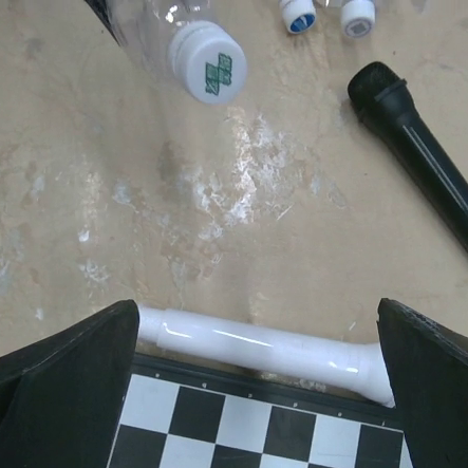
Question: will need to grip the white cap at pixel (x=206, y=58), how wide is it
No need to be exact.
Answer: Just about 36 mm.

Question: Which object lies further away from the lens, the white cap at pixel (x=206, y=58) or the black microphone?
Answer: the black microphone

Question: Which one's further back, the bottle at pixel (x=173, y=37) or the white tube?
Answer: the white tube

